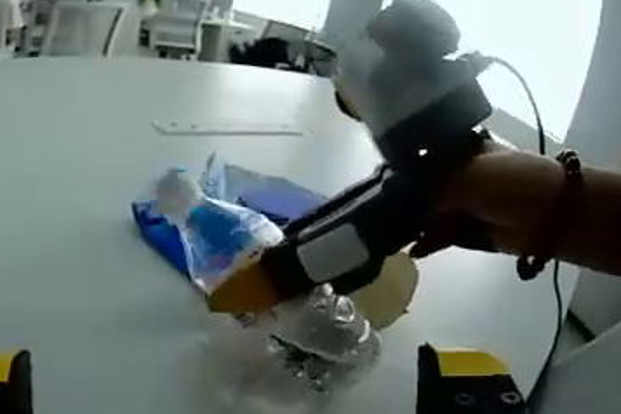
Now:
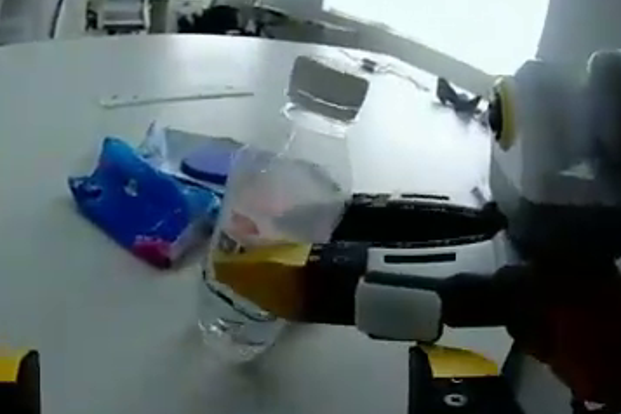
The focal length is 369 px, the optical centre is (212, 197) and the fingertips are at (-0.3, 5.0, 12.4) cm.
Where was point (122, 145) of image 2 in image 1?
[185, 176]
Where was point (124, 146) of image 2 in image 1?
[187, 178]
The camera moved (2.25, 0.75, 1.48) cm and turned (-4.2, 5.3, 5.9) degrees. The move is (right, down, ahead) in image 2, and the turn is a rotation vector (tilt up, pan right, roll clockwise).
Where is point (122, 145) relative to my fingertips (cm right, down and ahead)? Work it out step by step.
Match in image 1: (185, 176)
Lens distortion: too large to triangulate
Depth by eye: about 32.9 cm
Right of the camera: about -8.3 cm
Down from the camera: about -4.8 cm
Offset = (right, down, depth) - fingertips = (-8.3, -4.8, 32.9) - (-0.3, 5.0, 12.4) = (-8.0, -9.8, 20.5) cm
Between the fingers? no
